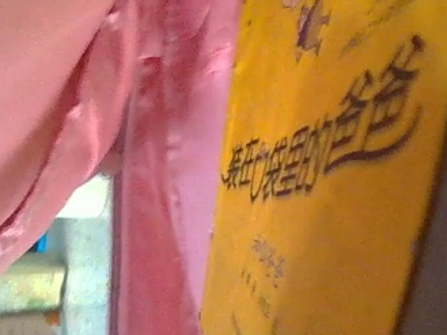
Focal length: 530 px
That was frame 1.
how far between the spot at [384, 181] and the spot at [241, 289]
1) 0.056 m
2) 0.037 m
1
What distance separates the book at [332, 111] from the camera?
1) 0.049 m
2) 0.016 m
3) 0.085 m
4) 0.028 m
3
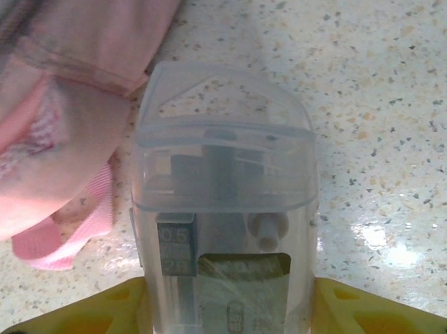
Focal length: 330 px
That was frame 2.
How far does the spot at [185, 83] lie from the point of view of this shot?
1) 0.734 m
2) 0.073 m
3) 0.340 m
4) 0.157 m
4
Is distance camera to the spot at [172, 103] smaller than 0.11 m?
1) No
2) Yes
1
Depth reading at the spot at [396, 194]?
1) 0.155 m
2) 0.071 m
1
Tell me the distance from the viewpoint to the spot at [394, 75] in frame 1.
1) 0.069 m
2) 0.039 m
1
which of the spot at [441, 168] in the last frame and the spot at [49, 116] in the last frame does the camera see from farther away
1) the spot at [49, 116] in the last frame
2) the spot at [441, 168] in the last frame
2
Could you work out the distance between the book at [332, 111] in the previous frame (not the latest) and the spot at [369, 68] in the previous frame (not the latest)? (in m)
0.012 m.
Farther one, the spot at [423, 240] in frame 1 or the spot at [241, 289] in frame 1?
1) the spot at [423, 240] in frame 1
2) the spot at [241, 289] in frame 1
2
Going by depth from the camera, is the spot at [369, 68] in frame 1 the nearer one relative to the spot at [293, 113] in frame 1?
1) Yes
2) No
1
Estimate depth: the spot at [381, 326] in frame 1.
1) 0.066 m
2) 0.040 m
1
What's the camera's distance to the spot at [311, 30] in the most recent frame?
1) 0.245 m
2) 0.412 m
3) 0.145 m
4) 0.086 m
3
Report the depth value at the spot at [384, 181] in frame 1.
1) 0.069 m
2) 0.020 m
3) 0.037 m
1
